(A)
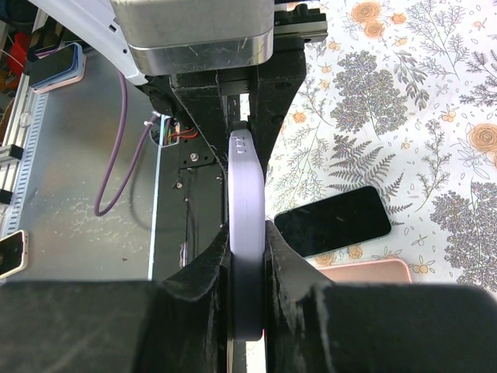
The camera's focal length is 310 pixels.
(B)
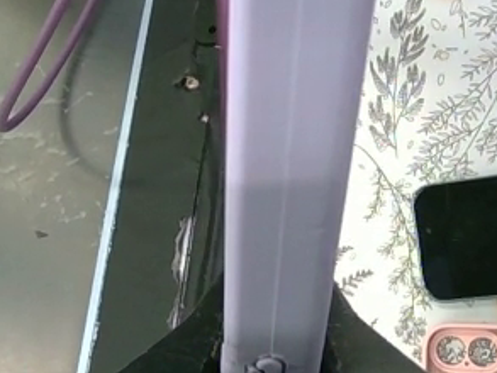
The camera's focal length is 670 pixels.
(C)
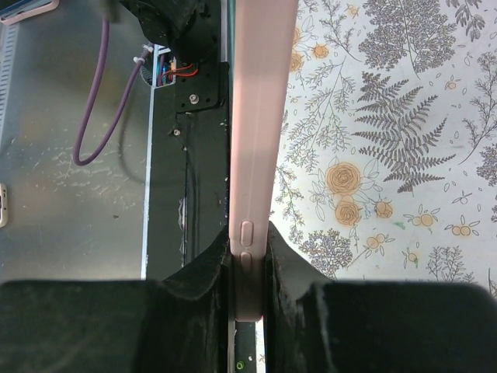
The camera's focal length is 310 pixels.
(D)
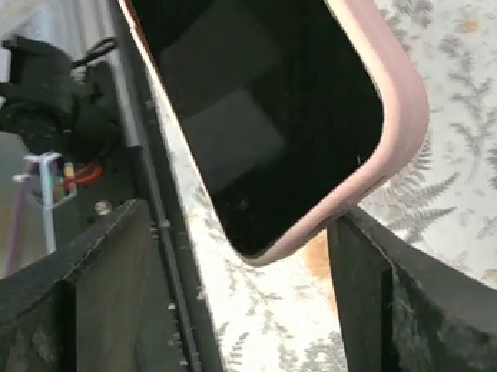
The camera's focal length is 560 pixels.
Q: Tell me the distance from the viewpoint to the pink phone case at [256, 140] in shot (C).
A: about 7.6 cm
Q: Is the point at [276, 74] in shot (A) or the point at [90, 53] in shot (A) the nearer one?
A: the point at [276, 74] in shot (A)
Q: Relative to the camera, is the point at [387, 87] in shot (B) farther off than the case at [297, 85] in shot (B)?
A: yes
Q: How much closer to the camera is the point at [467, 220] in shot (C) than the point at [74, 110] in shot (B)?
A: 19.5 cm
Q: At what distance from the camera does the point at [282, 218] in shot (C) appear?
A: about 37.4 cm
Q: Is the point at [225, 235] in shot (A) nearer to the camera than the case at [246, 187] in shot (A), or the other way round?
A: the case at [246, 187] in shot (A)
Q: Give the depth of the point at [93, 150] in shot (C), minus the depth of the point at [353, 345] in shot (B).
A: 39.6 cm
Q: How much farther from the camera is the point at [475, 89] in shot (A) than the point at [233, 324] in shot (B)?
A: 32.5 cm
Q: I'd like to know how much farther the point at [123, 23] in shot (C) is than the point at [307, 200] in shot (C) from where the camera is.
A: about 15.8 cm
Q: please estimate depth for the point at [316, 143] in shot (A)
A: about 45.9 cm
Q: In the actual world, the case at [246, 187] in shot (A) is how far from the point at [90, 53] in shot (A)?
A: about 80.1 cm
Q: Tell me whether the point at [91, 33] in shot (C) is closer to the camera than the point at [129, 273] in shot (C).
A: no
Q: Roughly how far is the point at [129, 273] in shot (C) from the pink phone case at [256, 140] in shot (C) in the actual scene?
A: about 41.0 cm
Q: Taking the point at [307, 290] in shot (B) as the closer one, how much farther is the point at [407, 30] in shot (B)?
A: about 36.2 cm
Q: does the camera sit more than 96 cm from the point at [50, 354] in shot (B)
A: no
